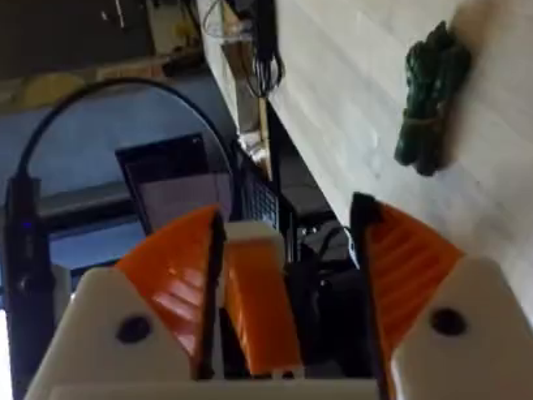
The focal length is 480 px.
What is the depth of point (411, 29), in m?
0.361
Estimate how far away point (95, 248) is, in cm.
325.6
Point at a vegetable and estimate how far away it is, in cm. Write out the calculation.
Position in the image: (429, 97)
Edge pixels: (408, 164), (448, 28)
Span in the image = √((448 − 408)² + (164 − 28)²) = 142 px
True span ≈ 9.5 cm
Distance from the camera = focal length × true span / span in the image = 480 × 9.5 / 142 = 32.1 cm
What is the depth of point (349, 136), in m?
0.521
